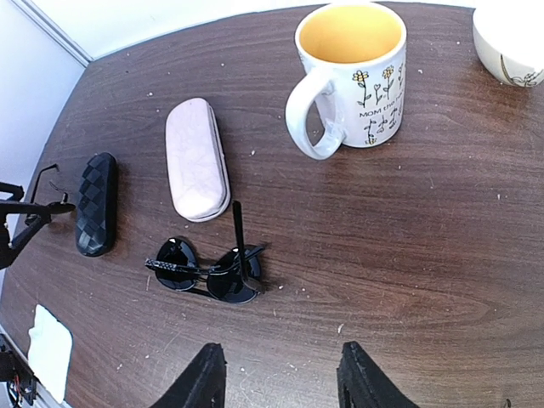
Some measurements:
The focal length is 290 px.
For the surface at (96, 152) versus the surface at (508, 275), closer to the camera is the surface at (508, 275).
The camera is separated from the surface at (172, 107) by 15.8 in.
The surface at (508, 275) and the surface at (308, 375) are 8.0 in apart.
